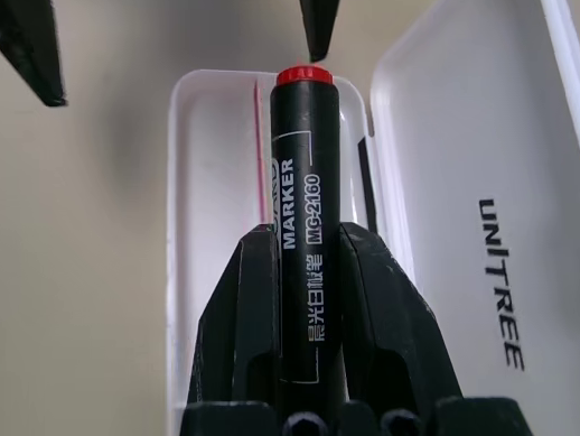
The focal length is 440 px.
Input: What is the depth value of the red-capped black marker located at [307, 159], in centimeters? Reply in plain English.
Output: It's roughly 11.3 centimeters from the lens.
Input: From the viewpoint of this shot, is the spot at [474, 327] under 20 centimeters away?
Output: Yes.
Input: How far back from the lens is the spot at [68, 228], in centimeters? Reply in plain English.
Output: 17.9 centimeters, roughly.
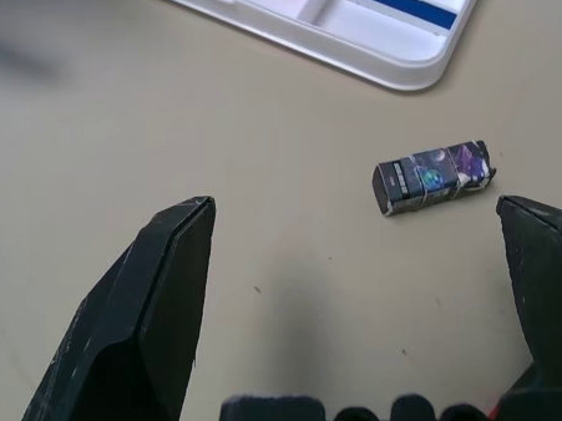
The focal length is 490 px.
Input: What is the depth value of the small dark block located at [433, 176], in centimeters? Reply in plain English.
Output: It's roughly 17.2 centimeters from the lens.
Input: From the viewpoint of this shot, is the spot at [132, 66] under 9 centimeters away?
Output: No.
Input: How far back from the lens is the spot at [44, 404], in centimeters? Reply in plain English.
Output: 6.6 centimeters, roughly.
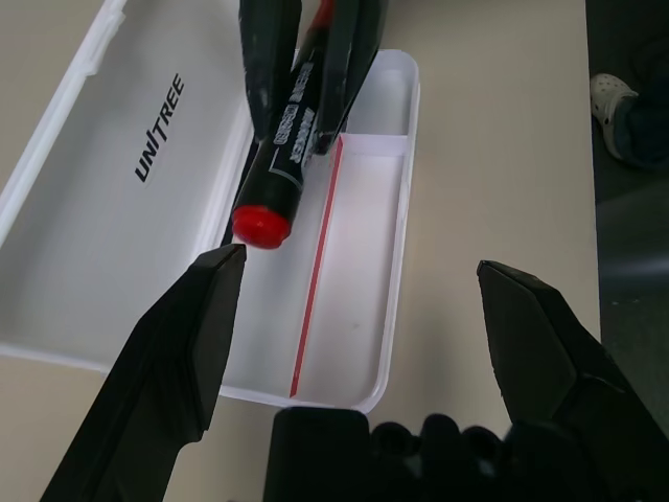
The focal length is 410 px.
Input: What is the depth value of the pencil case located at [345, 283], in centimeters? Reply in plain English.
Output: It's roughly 19.4 centimeters from the lens.
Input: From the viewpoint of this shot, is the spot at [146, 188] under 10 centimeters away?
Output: No.
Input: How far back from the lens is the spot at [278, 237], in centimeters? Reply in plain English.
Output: 13.7 centimeters, roughly.
